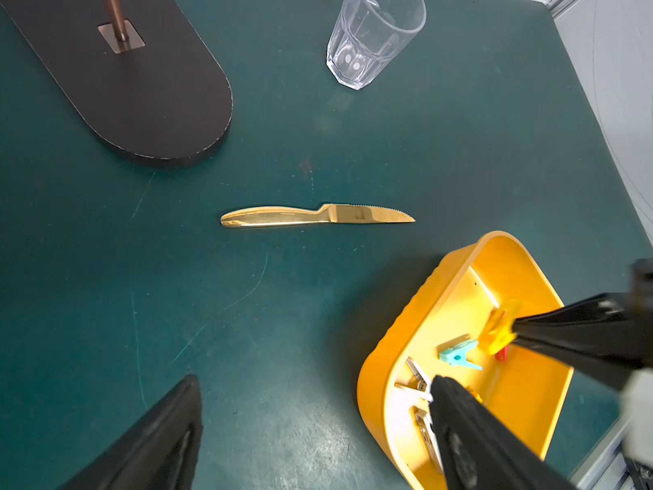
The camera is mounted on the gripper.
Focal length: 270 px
**Question:** In this image, which is closer: point <234, 261> or point <326, 127>?
**Answer:** point <234, 261>

**Question:** In this image, which is closer: point <414, 73> or point <202, 48>?
**Answer:** point <202, 48>

**Question:** In this image, which is closer: point <459, 328> or point <239, 350>?
**Answer:** point <239, 350>

**Question:** What's the camera's distance to point <338, 332>? Measure in centimetres.
**Answer:** 26.5

